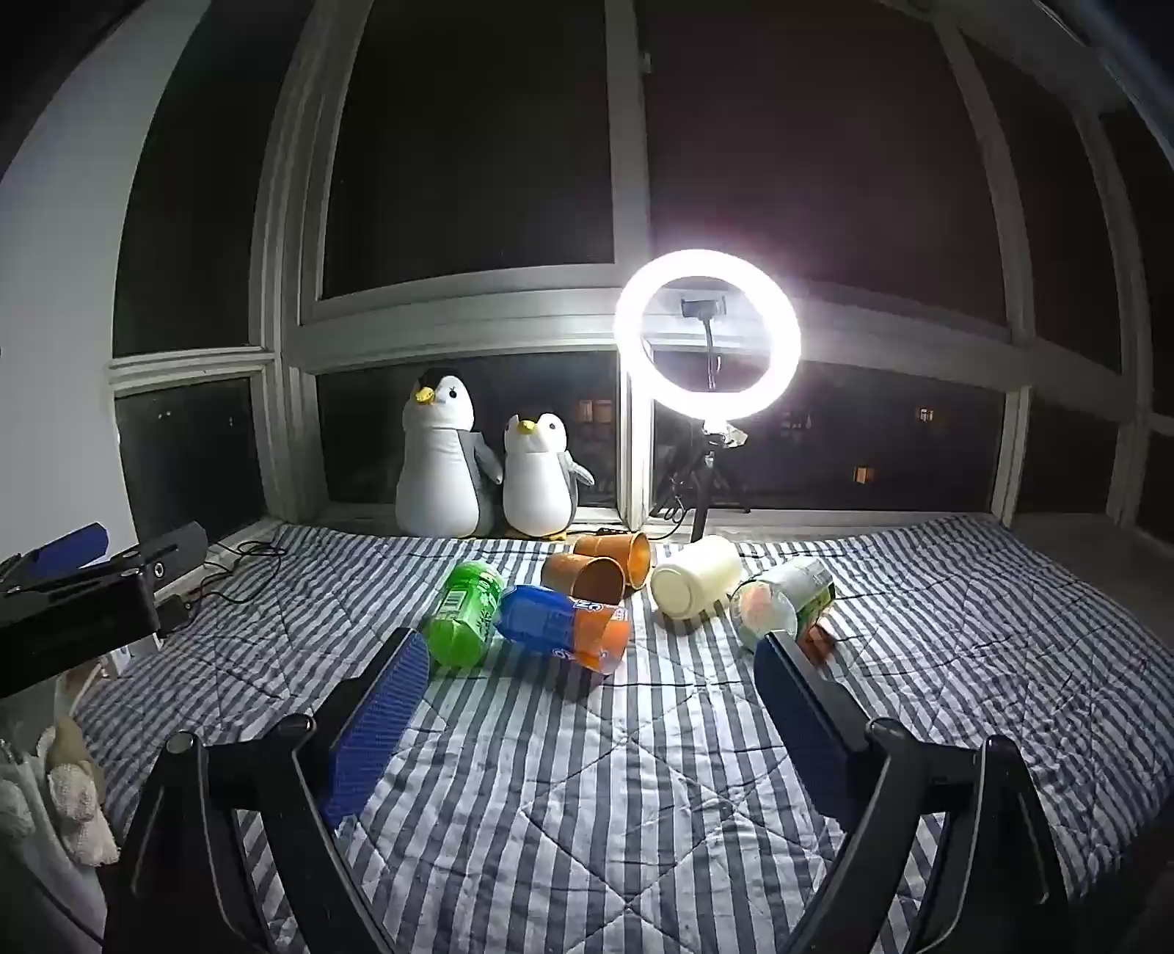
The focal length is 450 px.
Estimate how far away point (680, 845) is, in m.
0.23
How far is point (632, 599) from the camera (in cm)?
56.2
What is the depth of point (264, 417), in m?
0.77
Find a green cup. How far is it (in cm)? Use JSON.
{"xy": [464, 613], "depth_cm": 42.7}
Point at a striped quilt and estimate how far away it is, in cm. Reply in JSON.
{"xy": [587, 770], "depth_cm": 30.4}
